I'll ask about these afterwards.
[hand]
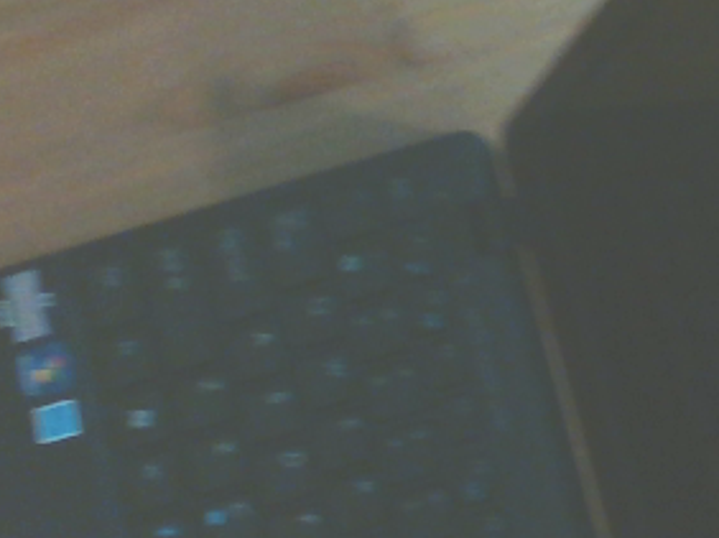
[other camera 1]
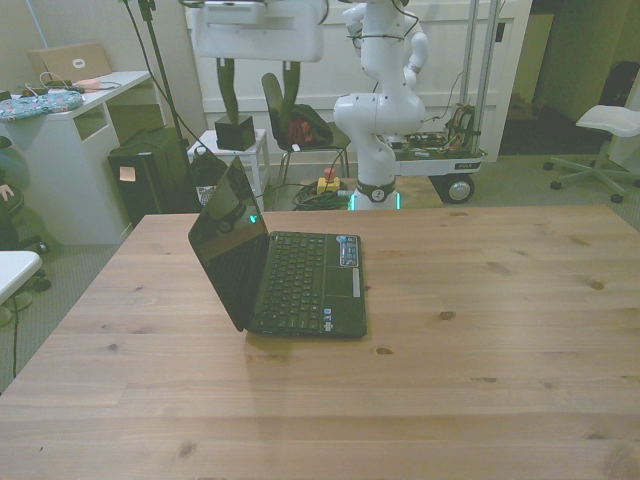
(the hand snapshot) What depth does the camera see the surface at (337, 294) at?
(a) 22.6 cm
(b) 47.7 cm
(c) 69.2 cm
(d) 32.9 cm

d

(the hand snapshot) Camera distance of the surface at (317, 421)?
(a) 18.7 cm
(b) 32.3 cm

b

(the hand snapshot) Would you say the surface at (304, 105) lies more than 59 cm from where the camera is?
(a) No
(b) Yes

a

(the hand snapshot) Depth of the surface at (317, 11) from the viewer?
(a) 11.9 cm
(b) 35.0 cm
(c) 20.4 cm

b

